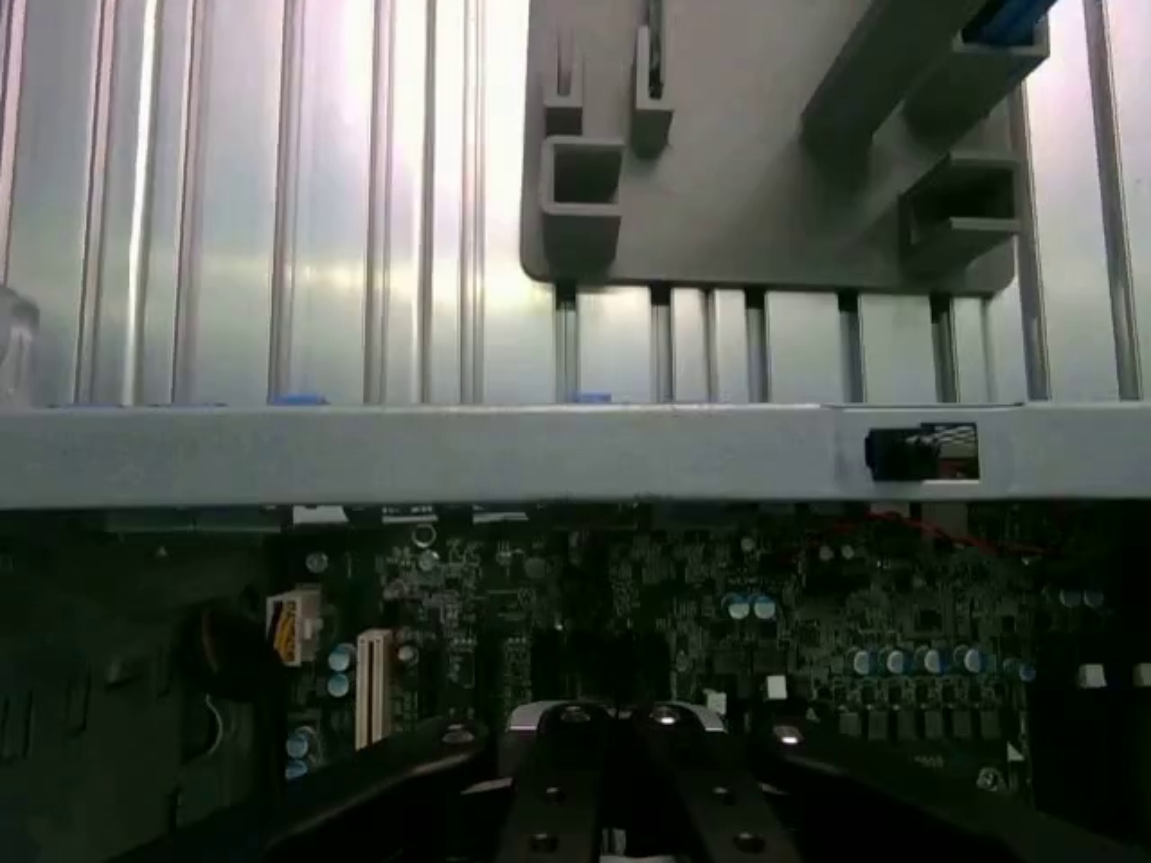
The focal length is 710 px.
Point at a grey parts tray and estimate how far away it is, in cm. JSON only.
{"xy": [752, 157], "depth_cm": 29.9}
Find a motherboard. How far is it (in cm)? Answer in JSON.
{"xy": [896, 628], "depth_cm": 26.4}
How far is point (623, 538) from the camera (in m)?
0.267
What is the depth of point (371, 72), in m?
0.302
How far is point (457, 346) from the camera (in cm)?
29.1
